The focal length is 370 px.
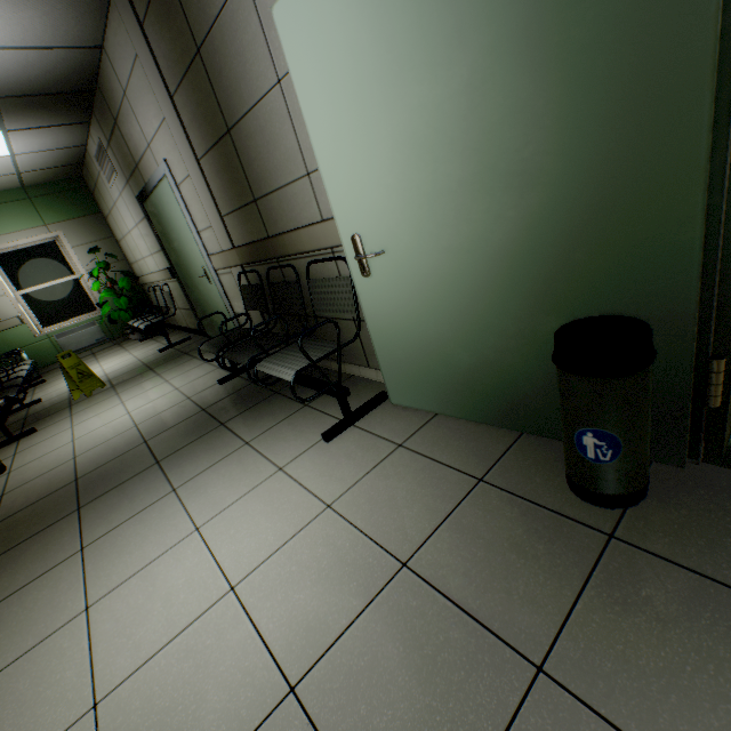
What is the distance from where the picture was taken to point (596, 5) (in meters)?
0.93

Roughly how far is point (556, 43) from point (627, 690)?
1687 millimetres

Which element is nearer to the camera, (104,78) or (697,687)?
(697,687)

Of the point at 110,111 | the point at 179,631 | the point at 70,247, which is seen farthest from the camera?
the point at 70,247

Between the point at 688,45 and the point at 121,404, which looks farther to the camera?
the point at 121,404

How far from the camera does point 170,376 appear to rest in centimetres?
454

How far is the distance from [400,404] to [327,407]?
598mm

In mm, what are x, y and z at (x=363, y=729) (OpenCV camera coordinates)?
(-4, 954, 958)

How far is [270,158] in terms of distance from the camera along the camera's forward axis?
97.6 inches

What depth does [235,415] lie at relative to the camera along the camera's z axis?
2951mm

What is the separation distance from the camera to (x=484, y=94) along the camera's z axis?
1189 millimetres

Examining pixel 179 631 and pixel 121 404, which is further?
pixel 121 404

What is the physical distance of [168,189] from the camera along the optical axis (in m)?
4.10

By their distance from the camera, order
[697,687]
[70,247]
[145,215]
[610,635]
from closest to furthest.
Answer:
1. [697,687]
2. [610,635]
3. [145,215]
4. [70,247]

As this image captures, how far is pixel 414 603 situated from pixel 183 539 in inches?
48.2

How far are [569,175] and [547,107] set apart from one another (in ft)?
0.67

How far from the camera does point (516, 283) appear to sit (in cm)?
142

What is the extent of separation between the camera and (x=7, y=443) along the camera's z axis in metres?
3.95

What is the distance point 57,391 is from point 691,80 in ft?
24.2

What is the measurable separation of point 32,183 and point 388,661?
959cm

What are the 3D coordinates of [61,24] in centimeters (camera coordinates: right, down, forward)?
(-262, -293, 314)

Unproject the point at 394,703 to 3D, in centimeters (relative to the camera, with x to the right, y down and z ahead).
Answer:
(8, 91, 99)

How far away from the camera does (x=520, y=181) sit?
1241 mm
